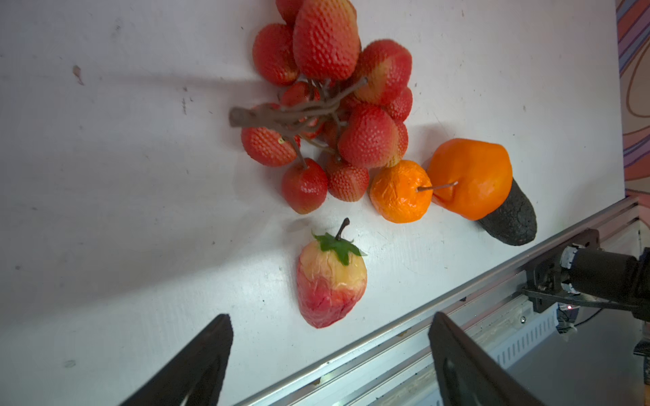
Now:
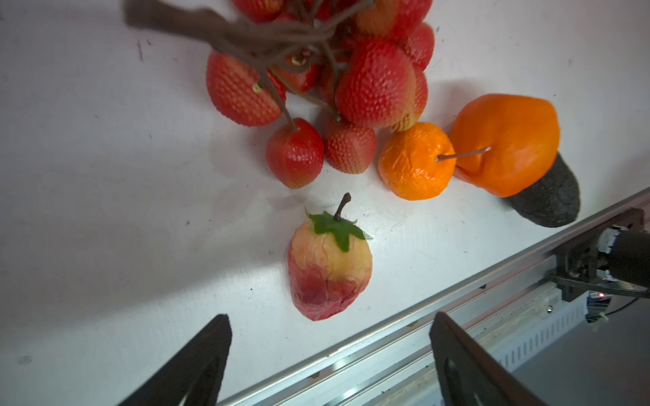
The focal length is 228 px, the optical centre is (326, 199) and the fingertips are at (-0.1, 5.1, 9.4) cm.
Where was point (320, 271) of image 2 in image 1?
[326, 281]
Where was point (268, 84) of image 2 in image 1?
[289, 137]
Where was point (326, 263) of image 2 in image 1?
[331, 275]
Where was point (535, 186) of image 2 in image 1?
[499, 211]
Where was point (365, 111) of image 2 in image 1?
[361, 157]
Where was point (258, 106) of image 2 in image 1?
[281, 153]
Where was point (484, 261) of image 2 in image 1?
[463, 275]
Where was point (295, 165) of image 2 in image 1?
[305, 196]
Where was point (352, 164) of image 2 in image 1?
[350, 194]
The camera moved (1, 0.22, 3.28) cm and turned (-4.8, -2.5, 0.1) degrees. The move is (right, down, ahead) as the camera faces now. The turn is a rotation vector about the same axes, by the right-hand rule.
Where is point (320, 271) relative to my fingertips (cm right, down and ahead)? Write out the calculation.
Match in image 1: (326, 281)
Lens distortion: small
Without the rotation = (326, 281) rotated by (4.8, 2.5, -0.1) degrees = (336, 260)
Disparity in x = 336 - 320 = 16 px
Pixels from centre = 336 - 326 = 10 px
Depth = (focal length * move right - pixels from centre * move ahead) / disparity = (228 * 1 - 10 * 3.28) / 16 = (228 - 32.8) / 16 = 195.2 / 16 = 12.2 cm
Right of the camera ~ -0.3 cm
Down from the camera ~ 3.6 cm
Offset = (right, down, depth) - fingertips = (-0.3, 3.6, 12.2) - (-0.1, 5.1, 9.4) = (-0.2, -1.5, 2.8) cm
Is that point where the fingertips would close? no
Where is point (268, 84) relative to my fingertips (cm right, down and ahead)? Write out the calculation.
Match in image 1: (289, 137)
Lens distortion: small
Without the rotation = (289, 137) rotated by (4.8, 2.5, -0.1) degrees = (298, 116)
Disparity in y = 116 - 84 = 32 px
Pixels from centre = 116 - 199 = -83 px
Depth = (focal length * move down - pixels from centre * move ahead) / disparity = (228 * 0.22 - (-83) * 3.28) / 32 = (50.16 - (-272.24)) / 32 = 322.4 / 32 = 10.1 cm
Right of the camera ~ -2.6 cm
Down from the camera ~ -4.8 cm
Offset = (right, down, depth) - fingertips = (-2.6, -4.8, 10.1) - (-0.1, 5.1, 9.4) = (-2.5, -9.9, 0.7) cm
Is that point where the fingertips would close? no
